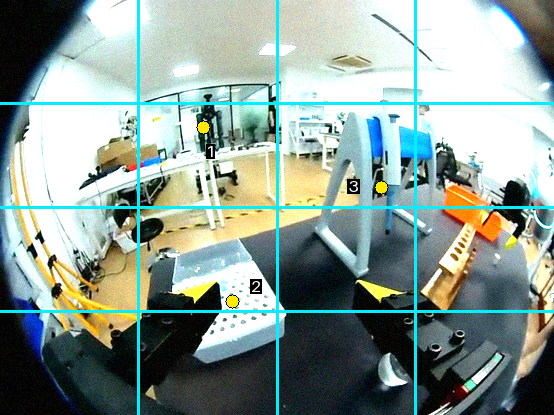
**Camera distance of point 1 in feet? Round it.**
8 feet

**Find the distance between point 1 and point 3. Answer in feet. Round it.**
9 feet

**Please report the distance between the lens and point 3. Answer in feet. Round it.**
5 feet

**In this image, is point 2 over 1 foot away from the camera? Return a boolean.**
false

